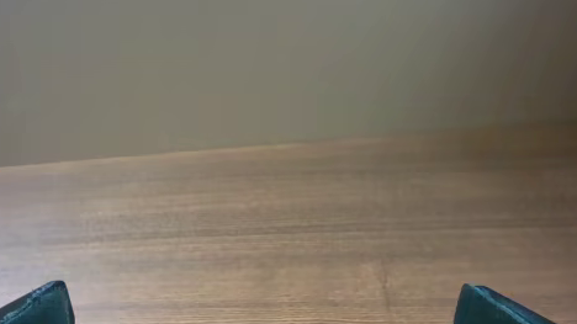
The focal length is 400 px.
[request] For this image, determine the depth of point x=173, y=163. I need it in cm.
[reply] 61.1 centimetres
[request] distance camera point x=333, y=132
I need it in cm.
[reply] 62.9 centimetres
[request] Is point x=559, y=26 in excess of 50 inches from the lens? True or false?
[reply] False
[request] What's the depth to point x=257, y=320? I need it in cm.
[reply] 32.6 centimetres
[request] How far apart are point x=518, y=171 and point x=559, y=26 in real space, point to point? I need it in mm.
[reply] 222 millimetres
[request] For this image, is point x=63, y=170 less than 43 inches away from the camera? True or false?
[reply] True
